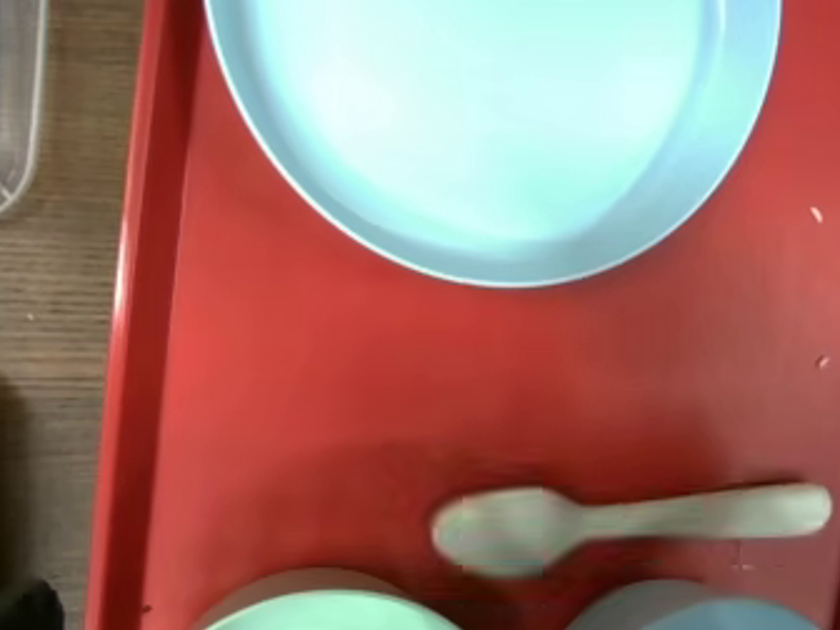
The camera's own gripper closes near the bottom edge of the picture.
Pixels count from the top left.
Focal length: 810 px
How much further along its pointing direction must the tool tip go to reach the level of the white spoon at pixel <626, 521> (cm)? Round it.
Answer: ~16cm
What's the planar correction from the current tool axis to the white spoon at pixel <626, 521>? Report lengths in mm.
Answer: 60mm to the right, 117mm down
